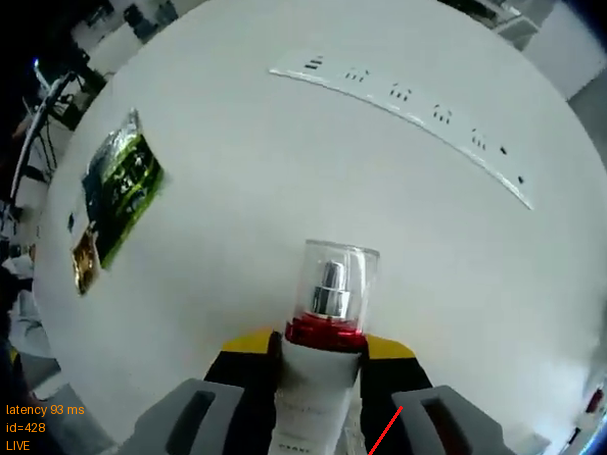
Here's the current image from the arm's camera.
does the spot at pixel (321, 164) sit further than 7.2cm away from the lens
yes
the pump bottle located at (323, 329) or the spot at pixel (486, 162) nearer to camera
pump bottle located at (323, 329)
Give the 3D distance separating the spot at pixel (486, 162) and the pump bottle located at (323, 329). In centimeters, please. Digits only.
19.2
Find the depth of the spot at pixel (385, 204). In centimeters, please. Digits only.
13.3
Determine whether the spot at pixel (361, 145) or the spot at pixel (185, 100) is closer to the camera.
spot at pixel (361, 145)
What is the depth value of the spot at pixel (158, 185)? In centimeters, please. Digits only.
14.9
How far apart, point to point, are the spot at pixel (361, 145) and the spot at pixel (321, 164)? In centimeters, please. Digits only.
3.3
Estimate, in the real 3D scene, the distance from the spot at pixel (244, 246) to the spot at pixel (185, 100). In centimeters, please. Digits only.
17.1
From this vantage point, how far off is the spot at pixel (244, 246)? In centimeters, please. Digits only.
13.4
